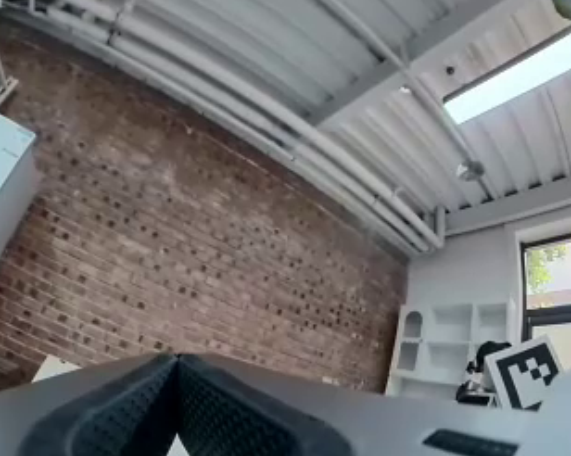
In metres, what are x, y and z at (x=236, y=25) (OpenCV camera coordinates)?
(-0.231, -1.353, 1.630)

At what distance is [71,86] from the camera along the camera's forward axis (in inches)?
51.63

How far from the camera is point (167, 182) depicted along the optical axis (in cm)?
165.1

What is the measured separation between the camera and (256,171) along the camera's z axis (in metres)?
2.16

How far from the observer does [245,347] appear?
71.00 inches

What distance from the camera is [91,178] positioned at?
1325 millimetres

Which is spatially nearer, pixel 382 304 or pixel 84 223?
pixel 84 223

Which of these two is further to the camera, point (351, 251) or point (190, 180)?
point (351, 251)

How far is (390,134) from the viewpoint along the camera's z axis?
2.34 meters

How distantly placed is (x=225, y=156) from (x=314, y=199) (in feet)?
2.93

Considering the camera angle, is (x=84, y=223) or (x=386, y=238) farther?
(x=386, y=238)

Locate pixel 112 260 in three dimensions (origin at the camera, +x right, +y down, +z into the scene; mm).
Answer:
(-931, 193, 1332)

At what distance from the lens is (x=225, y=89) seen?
175.9 cm

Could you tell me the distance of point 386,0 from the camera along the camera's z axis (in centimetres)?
141.3

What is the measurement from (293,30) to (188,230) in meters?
1.47

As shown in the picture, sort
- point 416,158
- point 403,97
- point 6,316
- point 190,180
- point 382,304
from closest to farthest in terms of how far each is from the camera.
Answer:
1. point 6,316
2. point 190,180
3. point 403,97
4. point 416,158
5. point 382,304

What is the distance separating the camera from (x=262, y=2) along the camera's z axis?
1.48 m

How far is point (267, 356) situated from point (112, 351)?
1.05 m

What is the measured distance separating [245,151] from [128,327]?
1.51 metres

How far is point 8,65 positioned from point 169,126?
3.971ft

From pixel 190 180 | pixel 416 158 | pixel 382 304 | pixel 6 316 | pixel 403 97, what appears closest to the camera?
pixel 6 316

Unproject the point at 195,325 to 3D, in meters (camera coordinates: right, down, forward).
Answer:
(-0.512, 0.601, 1.602)

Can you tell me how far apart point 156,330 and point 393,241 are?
259.5 centimetres
